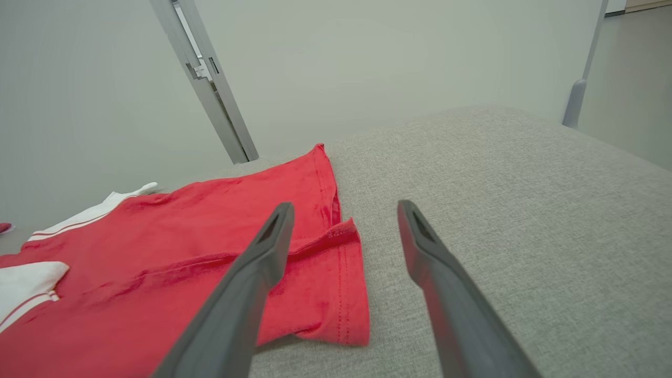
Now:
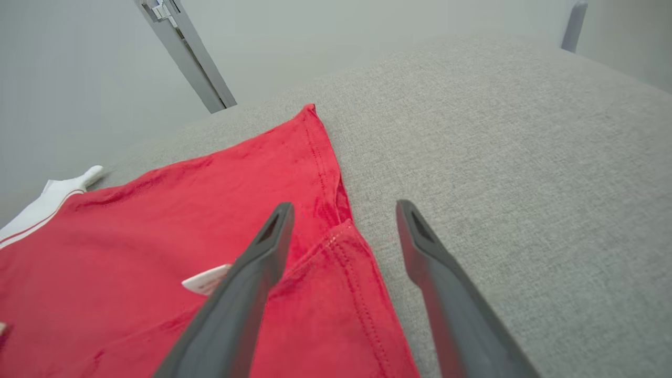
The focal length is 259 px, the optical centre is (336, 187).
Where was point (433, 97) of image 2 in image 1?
[451, 169]
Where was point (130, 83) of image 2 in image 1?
[162, 128]
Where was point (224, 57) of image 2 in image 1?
[252, 113]
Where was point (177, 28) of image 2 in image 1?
[212, 82]
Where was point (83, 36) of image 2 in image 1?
[127, 84]
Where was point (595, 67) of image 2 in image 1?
[601, 151]
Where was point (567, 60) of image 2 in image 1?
[574, 143]
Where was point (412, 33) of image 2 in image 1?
[424, 103]
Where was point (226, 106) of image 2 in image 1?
[249, 159]
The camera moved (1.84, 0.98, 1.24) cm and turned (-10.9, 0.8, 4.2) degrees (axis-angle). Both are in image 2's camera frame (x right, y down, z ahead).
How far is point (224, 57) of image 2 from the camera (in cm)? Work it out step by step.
Match in image 1: (252, 113)
Lens distortion: small
Without the rotation = (252, 113) rotated by (10.9, -0.8, -4.2) degrees = (234, 63)
Shift in x = 234 − 224 = 10 px
Pixels from centre = 234 − 336 = -102 px
Depth = (focal length × move right − pixels from centre × move ahead) ÷ shift = (259 × 1.84 − (-102) × 1.24) ÷ 10 = (476.56 − (-126.48)) ÷ 10 = 603.04 ÷ 10 = 60.3 cm
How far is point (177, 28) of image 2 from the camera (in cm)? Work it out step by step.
Match in image 1: (212, 82)
Lens distortion: small
Without the rotation = (212, 82) rotated by (10.9, -0.8, -4.2) degrees = (185, 29)
Shift in x = 185 − 177 = 8 px, too small to triangulate
Estimated depth ≈ 54.5 cm
